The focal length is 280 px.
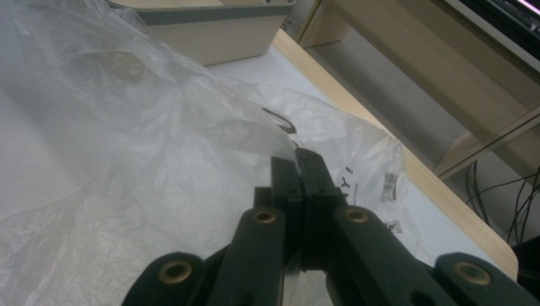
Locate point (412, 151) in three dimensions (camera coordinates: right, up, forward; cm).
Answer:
(87.3, 1.4, 169.3)

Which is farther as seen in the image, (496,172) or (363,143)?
(496,172)

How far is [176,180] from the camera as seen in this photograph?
0.256 meters

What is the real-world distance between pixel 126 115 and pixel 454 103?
61.15 inches

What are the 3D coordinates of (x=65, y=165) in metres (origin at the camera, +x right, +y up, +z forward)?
(-0.169, -0.010, 0.228)

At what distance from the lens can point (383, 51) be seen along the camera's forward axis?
1499 mm

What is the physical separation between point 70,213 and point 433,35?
1.562 m

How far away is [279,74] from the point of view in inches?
16.66

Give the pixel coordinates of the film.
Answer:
(158,147)

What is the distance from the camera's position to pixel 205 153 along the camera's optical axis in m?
0.277

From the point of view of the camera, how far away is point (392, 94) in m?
2.010

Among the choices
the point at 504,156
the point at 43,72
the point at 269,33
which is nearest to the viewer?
the point at 43,72

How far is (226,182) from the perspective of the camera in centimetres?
27.2

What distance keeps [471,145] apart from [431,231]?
146.0 centimetres

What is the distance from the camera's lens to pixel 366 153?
0.311 meters

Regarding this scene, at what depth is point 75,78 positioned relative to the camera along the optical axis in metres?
0.259

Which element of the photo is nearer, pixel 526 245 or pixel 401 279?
pixel 401 279

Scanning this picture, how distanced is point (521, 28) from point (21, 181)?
1123 mm
